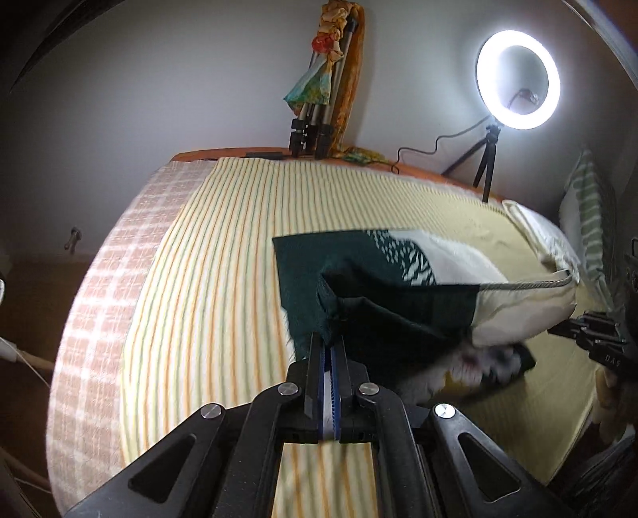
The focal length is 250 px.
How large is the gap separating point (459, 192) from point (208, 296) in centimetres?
53.9

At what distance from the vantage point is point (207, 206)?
0.287m

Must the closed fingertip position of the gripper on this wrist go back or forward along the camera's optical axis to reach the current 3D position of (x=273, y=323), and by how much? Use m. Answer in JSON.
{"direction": "forward", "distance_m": 0.067}

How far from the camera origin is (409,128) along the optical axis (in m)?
0.452

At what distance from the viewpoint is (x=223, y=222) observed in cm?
27.0

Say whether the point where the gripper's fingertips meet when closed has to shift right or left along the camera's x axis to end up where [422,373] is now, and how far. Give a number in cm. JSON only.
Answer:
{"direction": "right", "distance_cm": 7.3}

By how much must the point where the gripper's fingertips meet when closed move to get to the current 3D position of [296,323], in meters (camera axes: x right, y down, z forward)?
(-0.020, 0.005, 0.063)

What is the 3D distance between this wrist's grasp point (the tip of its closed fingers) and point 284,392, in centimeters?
5.9

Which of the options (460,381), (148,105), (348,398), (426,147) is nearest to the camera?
(348,398)

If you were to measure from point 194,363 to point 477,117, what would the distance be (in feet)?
2.286

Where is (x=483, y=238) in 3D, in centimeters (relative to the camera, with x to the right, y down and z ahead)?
(28.6, -6.3, 35.7)

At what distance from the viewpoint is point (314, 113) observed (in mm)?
375

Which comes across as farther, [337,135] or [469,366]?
[337,135]

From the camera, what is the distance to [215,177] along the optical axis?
0.337 meters

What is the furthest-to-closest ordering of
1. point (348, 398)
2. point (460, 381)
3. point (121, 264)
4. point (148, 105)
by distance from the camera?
point (148, 105)
point (121, 264)
point (460, 381)
point (348, 398)

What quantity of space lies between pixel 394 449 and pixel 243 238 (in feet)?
0.811

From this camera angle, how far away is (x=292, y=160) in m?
0.413

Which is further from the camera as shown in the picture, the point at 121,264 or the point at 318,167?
the point at 318,167

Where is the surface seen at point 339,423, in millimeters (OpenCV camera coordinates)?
(6, 45, 64)

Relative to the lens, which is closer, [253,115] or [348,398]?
[348,398]

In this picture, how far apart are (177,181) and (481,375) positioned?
1.526 ft

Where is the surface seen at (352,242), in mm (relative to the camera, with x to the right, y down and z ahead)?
(32, -33, 246)

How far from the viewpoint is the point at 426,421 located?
62 millimetres

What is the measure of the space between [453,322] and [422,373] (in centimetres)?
4.9

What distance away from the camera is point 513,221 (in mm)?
444

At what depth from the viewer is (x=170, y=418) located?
0.129 m

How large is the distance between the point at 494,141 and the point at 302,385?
2.141 feet
